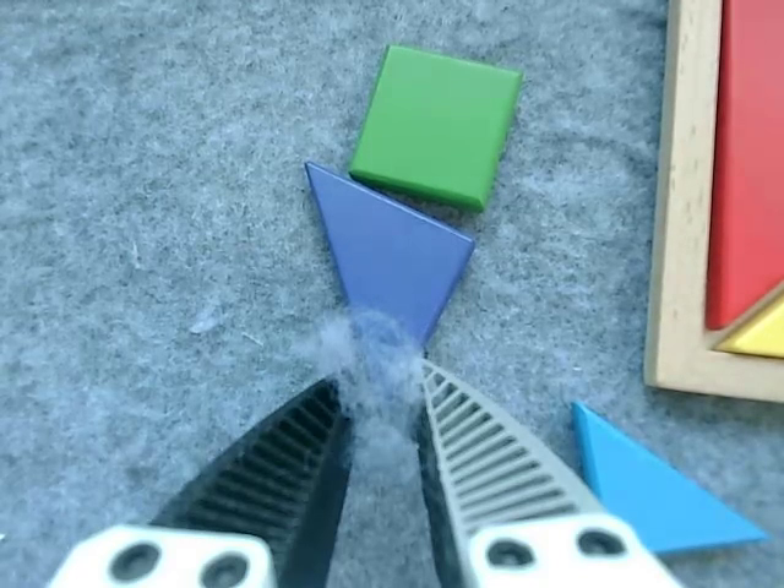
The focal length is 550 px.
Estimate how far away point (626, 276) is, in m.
0.133
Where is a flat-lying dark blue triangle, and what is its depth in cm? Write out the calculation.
Location: (388, 252)
Endpoints: (345, 296), (393, 200)
Apparent size = sqrt((393 - 345)^2 + (296 - 200)^2) = 107 px
True size ≈ 2.5 cm
Distance from the camera = focal length * true size / apparent size = 550 * 2.5 / 107 = 12.9 cm
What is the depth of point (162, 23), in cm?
15.5
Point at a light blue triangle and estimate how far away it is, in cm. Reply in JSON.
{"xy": [638, 484], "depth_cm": 11.8}
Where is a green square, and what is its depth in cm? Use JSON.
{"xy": [436, 125], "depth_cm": 13.3}
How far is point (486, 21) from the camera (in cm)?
14.6
